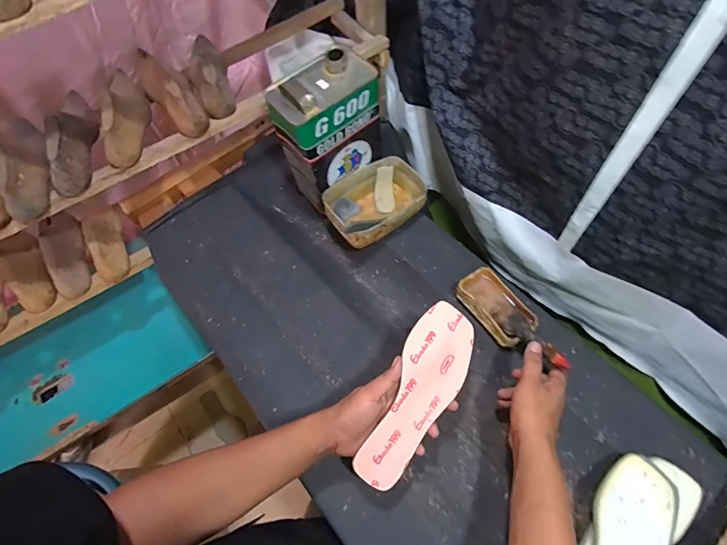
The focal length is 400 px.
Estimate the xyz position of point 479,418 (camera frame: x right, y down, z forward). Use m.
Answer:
(0.178, 0.225, 0.616)

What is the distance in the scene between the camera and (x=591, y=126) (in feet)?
1.971

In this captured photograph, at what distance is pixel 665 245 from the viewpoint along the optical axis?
25.73 inches

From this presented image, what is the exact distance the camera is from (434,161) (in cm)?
106.0

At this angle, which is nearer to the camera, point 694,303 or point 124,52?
point 694,303

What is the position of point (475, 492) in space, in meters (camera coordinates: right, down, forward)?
(0.154, 0.305, 0.557)

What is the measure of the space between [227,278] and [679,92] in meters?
0.733

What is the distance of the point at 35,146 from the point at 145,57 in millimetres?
266

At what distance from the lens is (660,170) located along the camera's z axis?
0.572m

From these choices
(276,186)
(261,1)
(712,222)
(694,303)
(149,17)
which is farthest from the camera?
(261,1)

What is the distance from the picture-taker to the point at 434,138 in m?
1.014

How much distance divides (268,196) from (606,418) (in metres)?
0.742

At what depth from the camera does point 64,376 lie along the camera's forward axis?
97.9 centimetres

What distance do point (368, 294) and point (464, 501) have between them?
0.359 m

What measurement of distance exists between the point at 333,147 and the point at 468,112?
1.015 ft

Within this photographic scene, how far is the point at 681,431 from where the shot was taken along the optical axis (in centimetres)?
59.8

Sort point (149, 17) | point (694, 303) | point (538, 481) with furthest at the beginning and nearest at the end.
point (149, 17) → point (694, 303) → point (538, 481)

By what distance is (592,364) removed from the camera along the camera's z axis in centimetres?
64.3

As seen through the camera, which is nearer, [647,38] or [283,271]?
[647,38]

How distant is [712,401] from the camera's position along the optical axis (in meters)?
0.772

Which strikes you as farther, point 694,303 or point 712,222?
point 694,303

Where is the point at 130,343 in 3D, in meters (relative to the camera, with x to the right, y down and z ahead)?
(-0.602, 0.183, 1.017)

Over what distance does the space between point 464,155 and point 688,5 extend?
42.4cm
